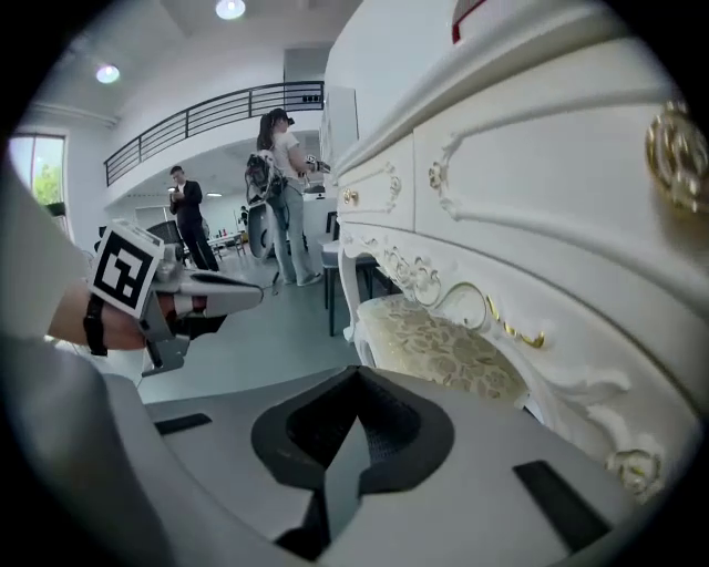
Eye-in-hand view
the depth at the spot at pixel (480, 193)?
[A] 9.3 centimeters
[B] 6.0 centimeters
A
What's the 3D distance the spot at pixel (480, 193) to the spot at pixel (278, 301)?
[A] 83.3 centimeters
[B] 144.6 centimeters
B
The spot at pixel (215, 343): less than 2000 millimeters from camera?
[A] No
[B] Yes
B
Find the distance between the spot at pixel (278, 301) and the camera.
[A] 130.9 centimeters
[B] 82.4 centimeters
A
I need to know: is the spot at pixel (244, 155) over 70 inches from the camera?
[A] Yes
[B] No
A
